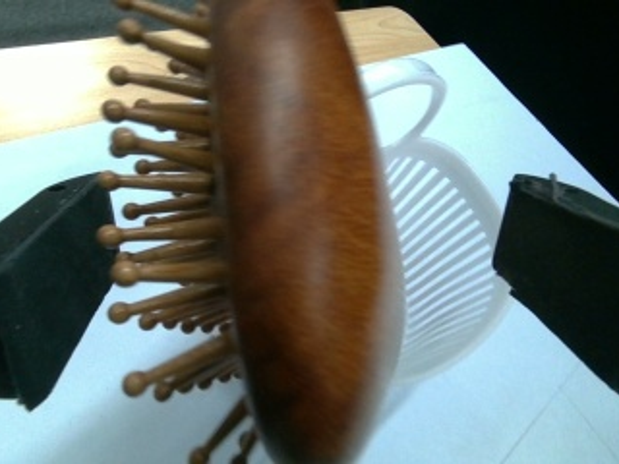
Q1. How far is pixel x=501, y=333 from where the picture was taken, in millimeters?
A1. 299 mm.

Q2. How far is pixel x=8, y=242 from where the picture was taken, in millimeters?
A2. 62 mm.

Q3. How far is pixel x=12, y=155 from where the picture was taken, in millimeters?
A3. 226 mm.

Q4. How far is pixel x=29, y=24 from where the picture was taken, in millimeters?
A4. 1013 mm.

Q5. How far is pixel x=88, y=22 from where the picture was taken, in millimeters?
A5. 1097 mm.

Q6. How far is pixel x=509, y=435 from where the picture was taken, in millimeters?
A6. 260 mm.

